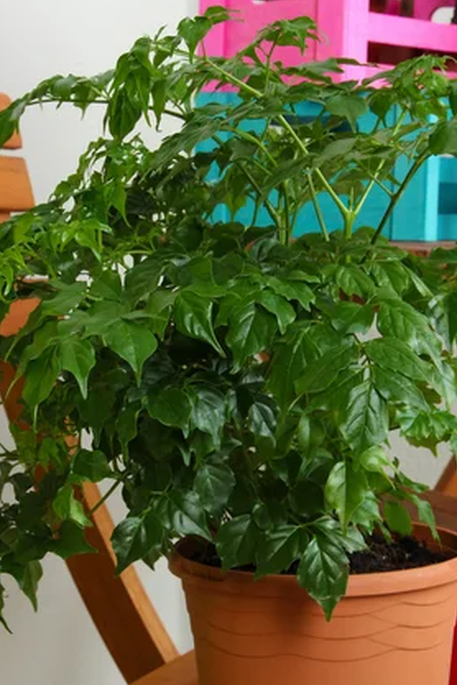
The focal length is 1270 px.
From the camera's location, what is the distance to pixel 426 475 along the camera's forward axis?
204 cm

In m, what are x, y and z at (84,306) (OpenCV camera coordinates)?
(-0.09, -0.02, 0.76)

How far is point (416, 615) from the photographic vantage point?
808 millimetres

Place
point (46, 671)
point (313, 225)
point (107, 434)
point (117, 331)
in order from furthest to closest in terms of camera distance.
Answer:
point (46, 671), point (313, 225), point (107, 434), point (117, 331)

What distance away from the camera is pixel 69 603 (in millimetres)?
1811

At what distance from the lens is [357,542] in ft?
2.51

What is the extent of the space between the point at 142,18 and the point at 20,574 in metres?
1.31

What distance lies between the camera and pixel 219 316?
67cm

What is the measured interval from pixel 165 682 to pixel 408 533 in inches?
15.0

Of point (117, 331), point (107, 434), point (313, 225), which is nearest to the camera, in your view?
point (117, 331)

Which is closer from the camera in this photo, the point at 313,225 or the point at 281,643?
the point at 281,643

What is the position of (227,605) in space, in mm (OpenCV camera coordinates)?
(-1, 168, 805)

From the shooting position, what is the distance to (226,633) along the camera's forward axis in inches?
32.0

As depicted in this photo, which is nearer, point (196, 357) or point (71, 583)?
point (196, 357)

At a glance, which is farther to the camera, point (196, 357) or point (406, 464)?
point (406, 464)

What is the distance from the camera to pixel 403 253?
79cm

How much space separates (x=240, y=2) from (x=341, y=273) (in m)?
0.81

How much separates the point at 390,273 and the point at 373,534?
0.92 ft

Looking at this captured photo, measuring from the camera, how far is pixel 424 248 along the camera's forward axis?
3.66ft

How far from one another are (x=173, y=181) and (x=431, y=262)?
0.19 metres

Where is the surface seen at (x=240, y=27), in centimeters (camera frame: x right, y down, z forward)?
(1, -35, 141)

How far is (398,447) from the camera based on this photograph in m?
2.03

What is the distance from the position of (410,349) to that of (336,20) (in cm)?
76
